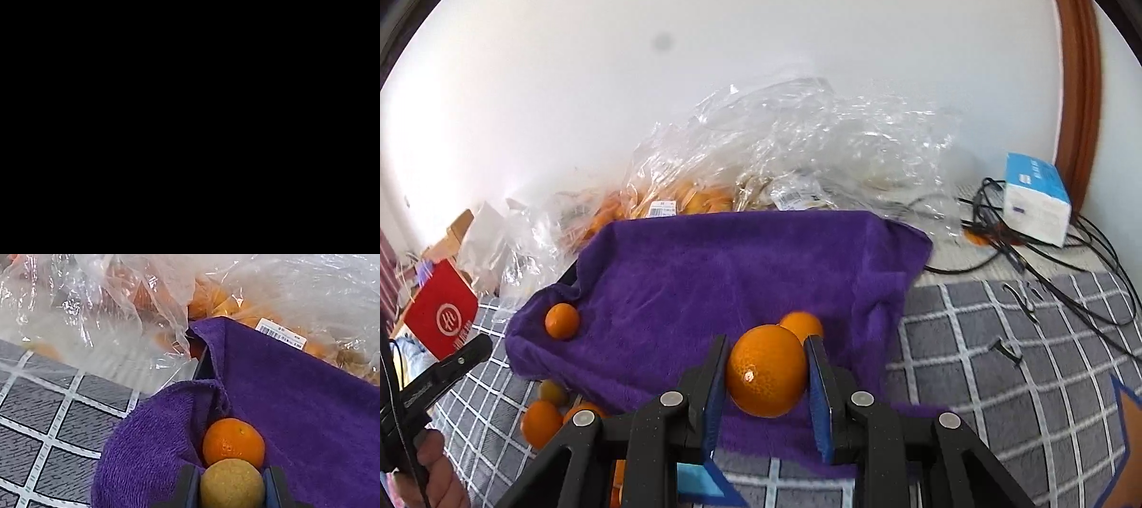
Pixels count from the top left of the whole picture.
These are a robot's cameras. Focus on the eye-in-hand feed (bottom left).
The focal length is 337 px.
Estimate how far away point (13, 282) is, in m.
0.22
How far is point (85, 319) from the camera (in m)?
0.25
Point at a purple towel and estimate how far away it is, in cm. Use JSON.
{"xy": [334, 425], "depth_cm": 32.2}
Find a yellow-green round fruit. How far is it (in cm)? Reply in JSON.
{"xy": [232, 494], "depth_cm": 10.5}
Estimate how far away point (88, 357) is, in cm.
23.8
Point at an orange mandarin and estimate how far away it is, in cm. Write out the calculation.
Location: (233, 442)
Edge pixels: (202, 442), (265, 444)
Size in pixels = √((265 - 202)² + (444 - 442)²) = 63 px
True size ≈ 4.0 cm
Depth = focal length × true size / size in pixels = 337 × 4.0 / 63 = 21.4 cm
